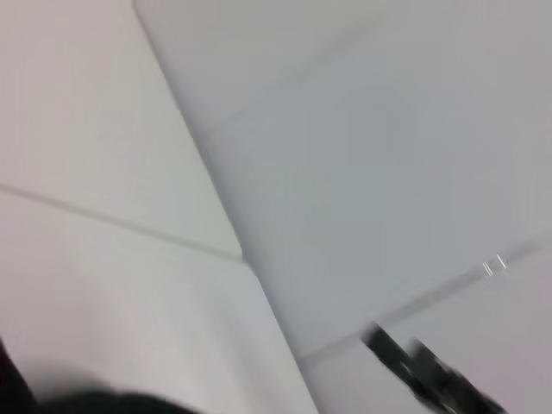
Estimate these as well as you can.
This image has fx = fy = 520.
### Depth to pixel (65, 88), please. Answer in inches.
roughly 21.0 in

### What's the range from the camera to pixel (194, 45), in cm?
roughly 89.6 cm

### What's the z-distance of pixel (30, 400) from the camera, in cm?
roughly 28.7 cm

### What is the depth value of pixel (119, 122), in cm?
roughly 61.4 cm

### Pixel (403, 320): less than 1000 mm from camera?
yes

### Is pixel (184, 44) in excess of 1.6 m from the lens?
no

